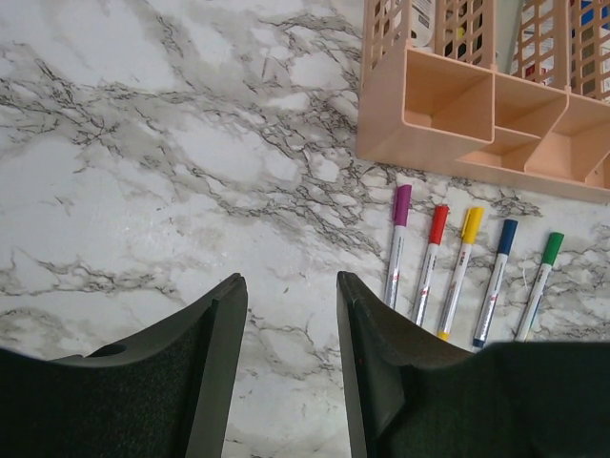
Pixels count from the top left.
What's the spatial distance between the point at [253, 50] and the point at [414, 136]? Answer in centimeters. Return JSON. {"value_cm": 17.1}
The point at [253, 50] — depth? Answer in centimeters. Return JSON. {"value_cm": 34.4}
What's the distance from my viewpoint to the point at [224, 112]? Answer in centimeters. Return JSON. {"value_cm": 33.0}
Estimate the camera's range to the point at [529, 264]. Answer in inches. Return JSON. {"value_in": 15.9}
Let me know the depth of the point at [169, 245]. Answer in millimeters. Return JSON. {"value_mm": 305}
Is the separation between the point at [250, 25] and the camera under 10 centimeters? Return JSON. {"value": false}
